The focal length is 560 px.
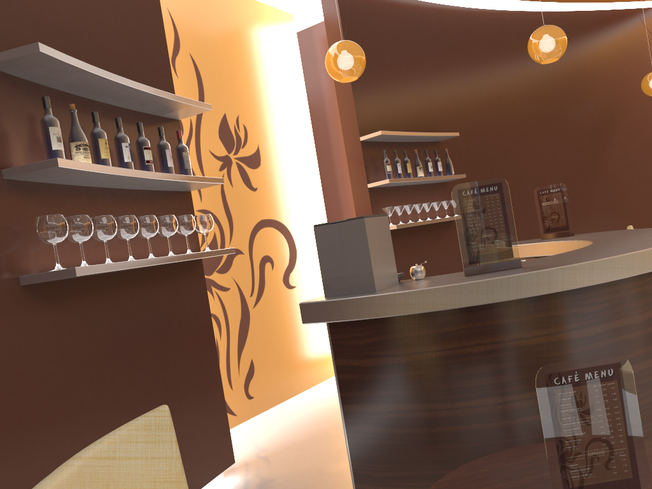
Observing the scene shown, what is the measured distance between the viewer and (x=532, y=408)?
7.64ft

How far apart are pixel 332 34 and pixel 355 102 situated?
2.28 feet

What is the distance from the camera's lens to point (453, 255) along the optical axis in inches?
240

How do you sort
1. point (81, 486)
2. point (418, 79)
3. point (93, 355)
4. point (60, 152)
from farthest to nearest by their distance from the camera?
point (418, 79), point (93, 355), point (60, 152), point (81, 486)

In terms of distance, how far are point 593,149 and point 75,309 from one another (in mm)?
6792

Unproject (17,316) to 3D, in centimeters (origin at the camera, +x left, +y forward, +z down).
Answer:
(118, 216, 27)

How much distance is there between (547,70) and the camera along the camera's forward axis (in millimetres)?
7091

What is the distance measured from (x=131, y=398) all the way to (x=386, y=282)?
1365mm

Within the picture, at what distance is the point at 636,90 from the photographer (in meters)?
7.55

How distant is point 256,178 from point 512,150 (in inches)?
130

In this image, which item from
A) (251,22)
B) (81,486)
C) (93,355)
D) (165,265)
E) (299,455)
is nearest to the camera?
(81,486)

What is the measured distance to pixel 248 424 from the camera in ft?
15.0

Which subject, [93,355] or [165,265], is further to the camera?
[165,265]

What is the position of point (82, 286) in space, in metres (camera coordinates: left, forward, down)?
(1.10, 2.55, 0.19)

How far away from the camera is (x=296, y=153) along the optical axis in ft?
18.8

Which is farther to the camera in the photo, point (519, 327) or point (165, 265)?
point (165, 265)

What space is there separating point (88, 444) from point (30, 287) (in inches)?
28.7

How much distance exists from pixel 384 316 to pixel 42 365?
1.39 meters

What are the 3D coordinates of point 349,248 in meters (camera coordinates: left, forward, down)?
(-0.11, 2.53, 0.02)

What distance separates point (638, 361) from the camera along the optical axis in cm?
244

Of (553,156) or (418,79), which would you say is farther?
(553,156)

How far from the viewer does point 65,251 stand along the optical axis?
8.14 ft

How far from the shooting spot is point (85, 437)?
242cm
